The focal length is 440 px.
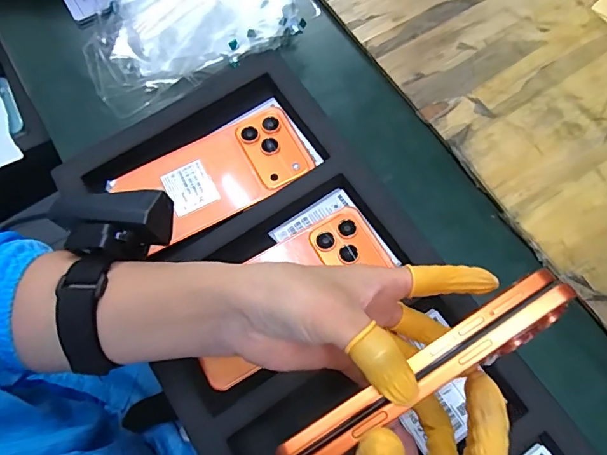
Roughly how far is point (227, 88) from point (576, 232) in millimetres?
318

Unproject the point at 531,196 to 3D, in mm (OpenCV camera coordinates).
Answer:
(194, -27, 370)

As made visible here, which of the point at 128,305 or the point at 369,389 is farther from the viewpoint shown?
the point at 128,305

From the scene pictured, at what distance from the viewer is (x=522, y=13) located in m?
0.440

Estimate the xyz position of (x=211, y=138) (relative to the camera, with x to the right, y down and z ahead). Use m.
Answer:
(-0.080, -0.078, 0.380)

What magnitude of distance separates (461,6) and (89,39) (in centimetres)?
38.2

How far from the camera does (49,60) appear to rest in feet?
1.505

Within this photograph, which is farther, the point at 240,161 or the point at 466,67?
the point at 466,67

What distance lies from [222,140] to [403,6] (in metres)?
0.236

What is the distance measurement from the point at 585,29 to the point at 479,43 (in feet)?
0.359

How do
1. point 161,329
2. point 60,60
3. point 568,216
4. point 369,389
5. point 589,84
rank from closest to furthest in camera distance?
point 369,389
point 161,329
point 568,216
point 589,84
point 60,60

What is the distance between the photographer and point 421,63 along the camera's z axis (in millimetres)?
416

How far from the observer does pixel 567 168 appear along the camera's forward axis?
380 millimetres

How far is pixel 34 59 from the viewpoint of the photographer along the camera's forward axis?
1.532 feet

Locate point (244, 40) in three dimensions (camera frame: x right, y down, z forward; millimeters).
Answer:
(-56, -176, 411)

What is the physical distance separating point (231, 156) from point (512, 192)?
0.795ft

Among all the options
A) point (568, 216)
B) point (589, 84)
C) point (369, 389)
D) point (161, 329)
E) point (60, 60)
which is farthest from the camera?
point (60, 60)

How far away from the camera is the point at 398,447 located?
180 mm

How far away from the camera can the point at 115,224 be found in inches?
10.06

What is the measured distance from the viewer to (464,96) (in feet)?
1.322

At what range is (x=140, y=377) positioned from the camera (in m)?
0.453

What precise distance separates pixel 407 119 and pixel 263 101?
13.5 centimetres

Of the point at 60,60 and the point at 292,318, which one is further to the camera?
the point at 60,60
